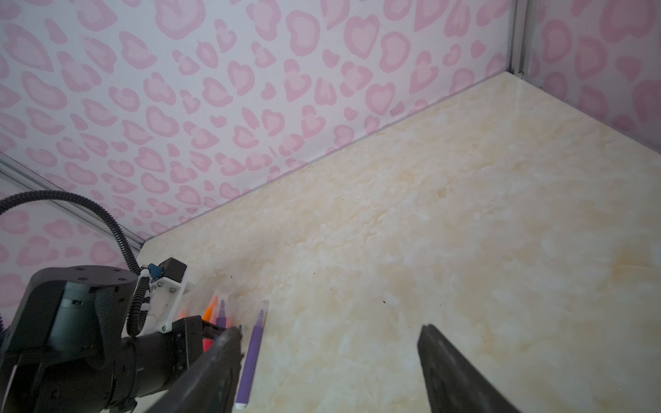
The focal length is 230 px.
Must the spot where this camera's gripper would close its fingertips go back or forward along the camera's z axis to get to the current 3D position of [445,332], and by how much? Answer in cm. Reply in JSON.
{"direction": "forward", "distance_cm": 18.0}

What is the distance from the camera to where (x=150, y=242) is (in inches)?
29.68

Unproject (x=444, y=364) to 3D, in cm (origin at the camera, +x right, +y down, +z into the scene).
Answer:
(3.7, 4.6, 7.3)

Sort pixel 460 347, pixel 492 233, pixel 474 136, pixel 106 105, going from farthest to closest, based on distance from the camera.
pixel 106 105 > pixel 474 136 > pixel 492 233 > pixel 460 347

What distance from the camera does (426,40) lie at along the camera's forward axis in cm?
48.9

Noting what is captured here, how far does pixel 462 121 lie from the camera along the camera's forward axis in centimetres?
46.9

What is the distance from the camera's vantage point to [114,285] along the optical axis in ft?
0.668

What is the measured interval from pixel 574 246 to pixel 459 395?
0.323 meters

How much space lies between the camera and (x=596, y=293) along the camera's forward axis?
9.40 inches

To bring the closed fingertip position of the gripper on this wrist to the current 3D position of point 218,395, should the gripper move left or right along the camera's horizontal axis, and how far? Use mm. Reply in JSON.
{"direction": "left", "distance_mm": 35}

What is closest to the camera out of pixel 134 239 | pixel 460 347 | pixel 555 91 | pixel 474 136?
pixel 460 347

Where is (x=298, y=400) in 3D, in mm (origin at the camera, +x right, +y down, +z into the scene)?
(-39, 232, 298)

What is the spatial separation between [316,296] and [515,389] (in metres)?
0.253

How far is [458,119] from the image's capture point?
0.479 metres

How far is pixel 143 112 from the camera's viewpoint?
21.36 inches

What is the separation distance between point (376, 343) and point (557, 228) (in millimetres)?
265

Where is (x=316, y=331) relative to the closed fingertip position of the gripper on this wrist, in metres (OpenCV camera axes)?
(-0.016, 0.121, 0.246)

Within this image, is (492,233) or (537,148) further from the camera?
(537,148)

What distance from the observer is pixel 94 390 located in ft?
0.659

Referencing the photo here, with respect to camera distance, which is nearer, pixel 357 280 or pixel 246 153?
pixel 357 280

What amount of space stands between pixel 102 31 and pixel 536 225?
0.795 metres

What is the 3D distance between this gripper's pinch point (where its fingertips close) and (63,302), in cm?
23.0

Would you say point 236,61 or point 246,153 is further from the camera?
point 246,153

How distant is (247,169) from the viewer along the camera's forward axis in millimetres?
662

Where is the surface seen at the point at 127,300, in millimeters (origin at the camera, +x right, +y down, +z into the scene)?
(-187, 81, 215)

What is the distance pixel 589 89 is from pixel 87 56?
95.2 cm

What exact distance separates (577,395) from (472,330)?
86mm
